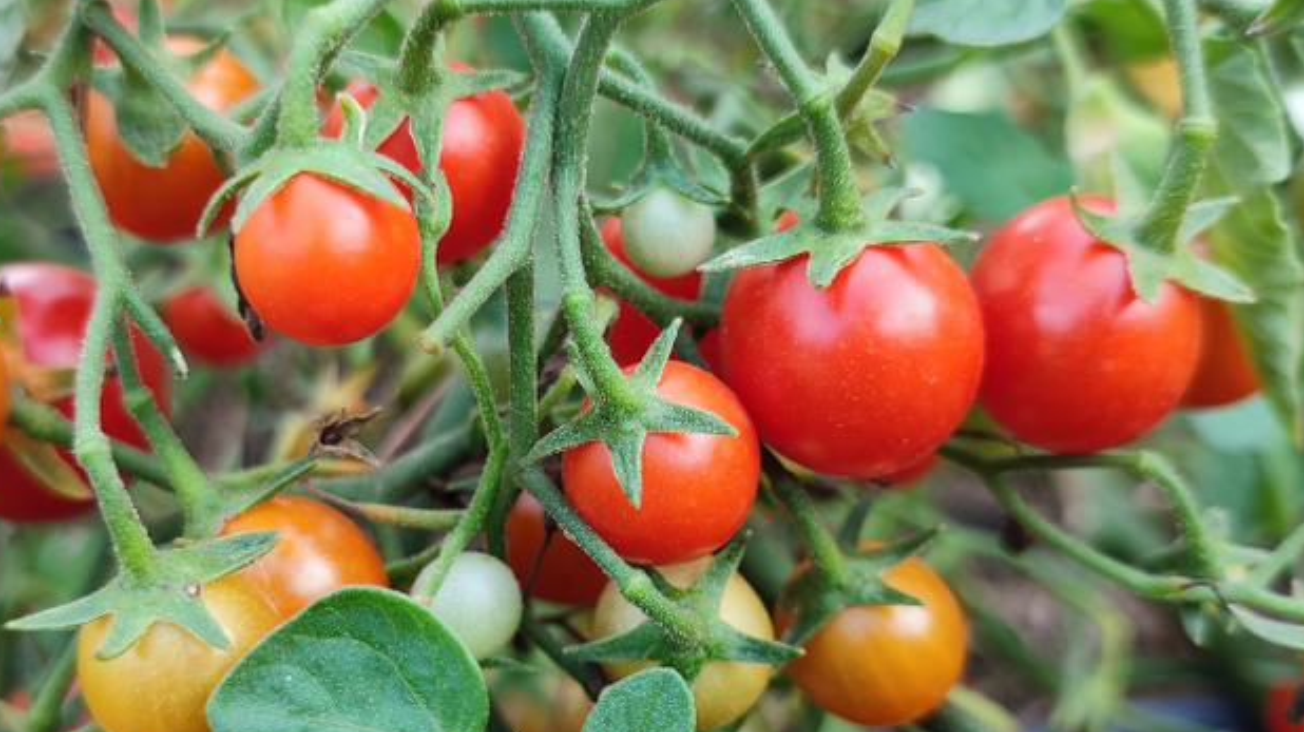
Can you tell if the red cherry tomato near column 855, row 357 is more than 6 cm away from the camera?
yep

What is the distance between the camera and the spot at column 823, row 349?
14.1 cm

Tell me the distance from the viewpoint to the spot at column 1068, row 258.
15.7 cm

Depth reading at the spot at column 832, row 281?
14.1 cm

